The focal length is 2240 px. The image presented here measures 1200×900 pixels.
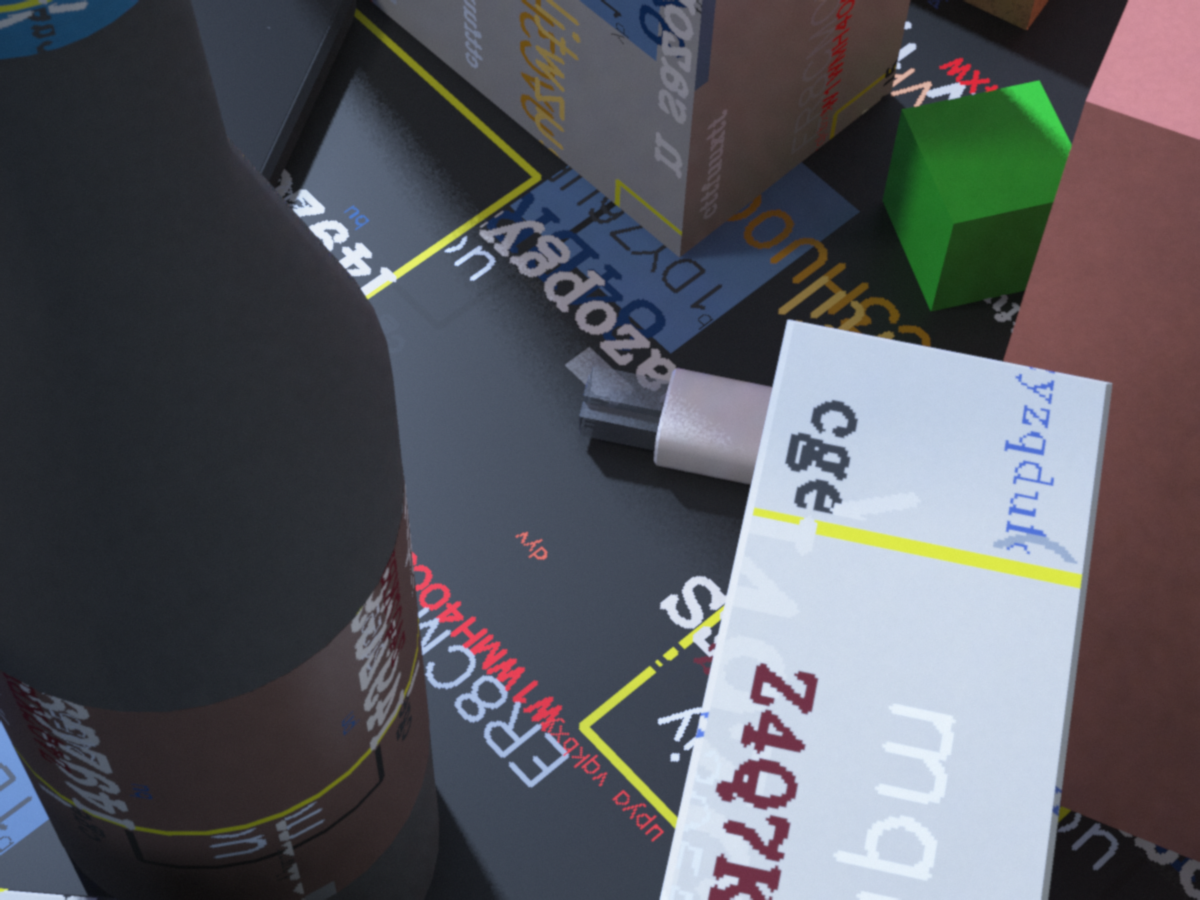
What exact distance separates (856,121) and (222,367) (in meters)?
0.258

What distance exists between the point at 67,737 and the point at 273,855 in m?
0.045

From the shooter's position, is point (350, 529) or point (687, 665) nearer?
point (350, 529)

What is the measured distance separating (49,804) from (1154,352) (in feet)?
0.531

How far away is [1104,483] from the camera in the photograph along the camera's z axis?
0.998 ft

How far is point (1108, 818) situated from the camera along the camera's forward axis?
383 millimetres

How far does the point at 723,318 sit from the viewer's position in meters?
0.438

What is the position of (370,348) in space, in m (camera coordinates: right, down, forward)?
(-0.027, -0.012, 0.259)

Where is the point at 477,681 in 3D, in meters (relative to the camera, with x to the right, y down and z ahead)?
(-0.022, 0.041, 0.396)

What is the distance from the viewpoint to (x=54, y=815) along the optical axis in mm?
316

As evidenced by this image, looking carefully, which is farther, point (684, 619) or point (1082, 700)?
point (684, 619)

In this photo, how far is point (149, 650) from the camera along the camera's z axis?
253 mm

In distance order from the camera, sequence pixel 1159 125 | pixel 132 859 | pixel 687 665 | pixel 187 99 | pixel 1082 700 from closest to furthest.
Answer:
pixel 187 99 < pixel 1159 125 < pixel 132 859 < pixel 1082 700 < pixel 687 665

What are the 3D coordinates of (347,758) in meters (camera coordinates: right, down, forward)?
(-0.034, 0.041, 0.300)

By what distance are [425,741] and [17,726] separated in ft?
0.234

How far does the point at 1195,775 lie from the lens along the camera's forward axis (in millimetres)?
358

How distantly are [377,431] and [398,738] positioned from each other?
0.072 m

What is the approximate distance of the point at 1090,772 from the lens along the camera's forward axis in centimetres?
37.2

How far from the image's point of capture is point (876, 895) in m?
0.218

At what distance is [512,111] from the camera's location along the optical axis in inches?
18.12

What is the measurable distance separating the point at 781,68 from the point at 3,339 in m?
0.228

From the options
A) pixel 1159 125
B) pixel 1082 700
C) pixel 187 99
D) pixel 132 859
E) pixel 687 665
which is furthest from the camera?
pixel 687 665
